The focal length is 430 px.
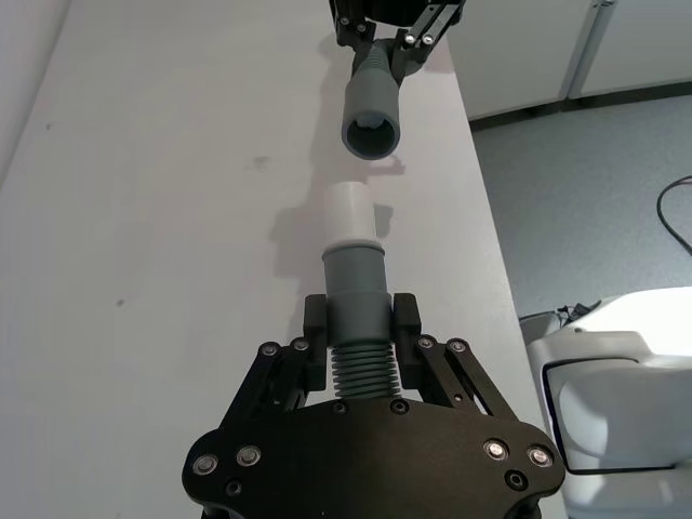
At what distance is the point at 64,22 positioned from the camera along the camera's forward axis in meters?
0.507

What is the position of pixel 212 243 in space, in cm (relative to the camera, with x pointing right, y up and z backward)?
(-10.2, 1.3, -32.7)

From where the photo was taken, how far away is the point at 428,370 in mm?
140

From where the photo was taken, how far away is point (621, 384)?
0.545m

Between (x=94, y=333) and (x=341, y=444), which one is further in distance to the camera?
(x=94, y=333)

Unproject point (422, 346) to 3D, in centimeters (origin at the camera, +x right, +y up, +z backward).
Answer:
(2.6, -2.9, -14.4)

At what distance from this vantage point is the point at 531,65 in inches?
39.63

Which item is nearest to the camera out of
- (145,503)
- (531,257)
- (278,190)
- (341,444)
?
(341,444)

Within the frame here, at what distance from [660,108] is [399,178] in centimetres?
117.0

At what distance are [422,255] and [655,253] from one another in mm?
892

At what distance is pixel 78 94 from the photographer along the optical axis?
1.440ft

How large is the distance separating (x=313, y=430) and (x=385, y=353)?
0.173 feet

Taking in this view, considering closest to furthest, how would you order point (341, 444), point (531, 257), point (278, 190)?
point (341, 444)
point (278, 190)
point (531, 257)

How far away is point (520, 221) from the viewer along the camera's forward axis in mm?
1008

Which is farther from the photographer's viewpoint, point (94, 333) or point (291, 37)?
point (291, 37)

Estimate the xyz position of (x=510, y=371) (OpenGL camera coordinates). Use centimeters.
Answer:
(10.2, -6.8, -26.0)

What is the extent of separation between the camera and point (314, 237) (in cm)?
32.1

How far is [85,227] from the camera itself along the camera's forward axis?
354 mm

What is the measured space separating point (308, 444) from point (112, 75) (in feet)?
1.578

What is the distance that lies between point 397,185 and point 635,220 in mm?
900

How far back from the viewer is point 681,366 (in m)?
0.588

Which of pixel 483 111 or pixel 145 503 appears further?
pixel 483 111

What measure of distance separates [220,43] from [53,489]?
421 millimetres
